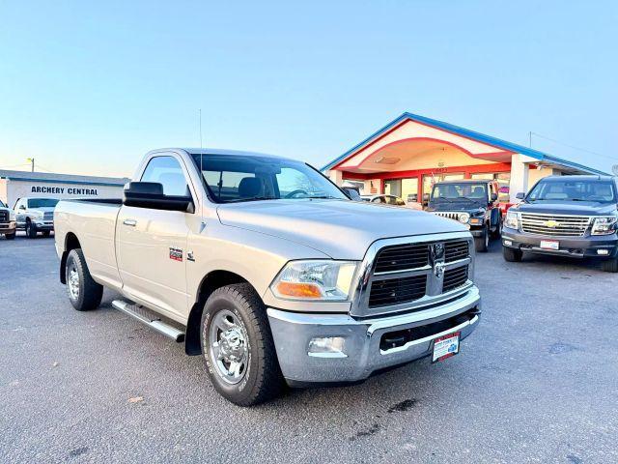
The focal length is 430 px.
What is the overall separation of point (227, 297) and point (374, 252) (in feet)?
3.49

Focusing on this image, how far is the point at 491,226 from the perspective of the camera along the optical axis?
40.6ft

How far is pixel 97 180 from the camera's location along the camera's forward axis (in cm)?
3709

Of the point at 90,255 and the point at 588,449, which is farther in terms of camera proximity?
the point at 90,255

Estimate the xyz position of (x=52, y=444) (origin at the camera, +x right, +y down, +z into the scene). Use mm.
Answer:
(-1541, 1274, 2586)

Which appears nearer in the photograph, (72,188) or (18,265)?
(18,265)

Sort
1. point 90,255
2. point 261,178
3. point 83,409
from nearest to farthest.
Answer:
point 83,409 < point 261,178 < point 90,255

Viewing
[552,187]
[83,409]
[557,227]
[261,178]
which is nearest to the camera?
[83,409]

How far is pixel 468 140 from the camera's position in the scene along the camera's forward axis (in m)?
17.8

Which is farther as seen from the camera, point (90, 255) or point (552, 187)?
point (552, 187)

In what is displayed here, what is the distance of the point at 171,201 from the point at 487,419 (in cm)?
275

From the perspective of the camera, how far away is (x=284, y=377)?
2699 millimetres

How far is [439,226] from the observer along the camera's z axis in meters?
3.12

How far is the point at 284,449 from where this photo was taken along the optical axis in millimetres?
2559

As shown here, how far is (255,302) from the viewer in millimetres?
2793

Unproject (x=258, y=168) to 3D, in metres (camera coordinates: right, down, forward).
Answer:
(-0.49, -0.62, 4.20)

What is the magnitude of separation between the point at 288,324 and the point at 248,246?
60 cm

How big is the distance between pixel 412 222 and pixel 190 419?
6.60ft

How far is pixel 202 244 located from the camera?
3.21 m

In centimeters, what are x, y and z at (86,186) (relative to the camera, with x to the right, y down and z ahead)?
(-1874, -386, 3622)

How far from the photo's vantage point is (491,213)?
12109mm

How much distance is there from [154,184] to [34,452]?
1900mm

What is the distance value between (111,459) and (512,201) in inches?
671
